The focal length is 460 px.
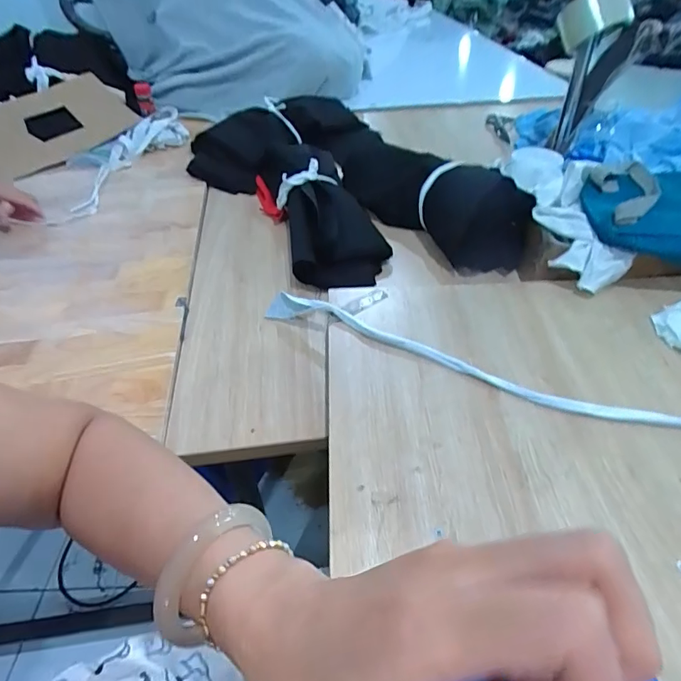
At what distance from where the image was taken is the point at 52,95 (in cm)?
121.9

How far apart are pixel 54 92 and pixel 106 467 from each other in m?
1.390

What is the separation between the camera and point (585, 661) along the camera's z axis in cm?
10.7

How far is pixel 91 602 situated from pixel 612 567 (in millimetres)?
1319

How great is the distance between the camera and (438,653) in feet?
0.396

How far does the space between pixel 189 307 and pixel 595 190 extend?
2.150 ft

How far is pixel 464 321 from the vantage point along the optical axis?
641 mm

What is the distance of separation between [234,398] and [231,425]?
0.045m

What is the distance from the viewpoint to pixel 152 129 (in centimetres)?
118.1

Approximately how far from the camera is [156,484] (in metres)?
0.268

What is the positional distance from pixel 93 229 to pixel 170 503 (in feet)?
2.798

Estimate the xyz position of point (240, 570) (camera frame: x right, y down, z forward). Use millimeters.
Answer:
(-45, 104, 206)

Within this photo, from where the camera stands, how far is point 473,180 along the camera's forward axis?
762 millimetres

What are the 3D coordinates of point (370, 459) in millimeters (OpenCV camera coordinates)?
(32, 124, 476)

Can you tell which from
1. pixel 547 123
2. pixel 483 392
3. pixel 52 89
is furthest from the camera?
pixel 52 89

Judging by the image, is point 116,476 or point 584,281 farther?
point 584,281

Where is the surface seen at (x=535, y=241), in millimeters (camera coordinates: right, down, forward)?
(317, -162, 745)

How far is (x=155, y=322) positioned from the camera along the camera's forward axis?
2.263 ft

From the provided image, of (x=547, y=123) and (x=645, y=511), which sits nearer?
(x=645, y=511)

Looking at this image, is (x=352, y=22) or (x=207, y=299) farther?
(x=352, y=22)

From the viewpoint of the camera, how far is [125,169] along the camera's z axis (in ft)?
3.661

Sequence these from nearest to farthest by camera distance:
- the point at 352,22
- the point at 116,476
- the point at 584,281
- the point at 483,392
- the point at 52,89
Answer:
1. the point at 116,476
2. the point at 483,392
3. the point at 584,281
4. the point at 52,89
5. the point at 352,22

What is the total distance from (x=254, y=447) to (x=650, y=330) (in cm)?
52.5
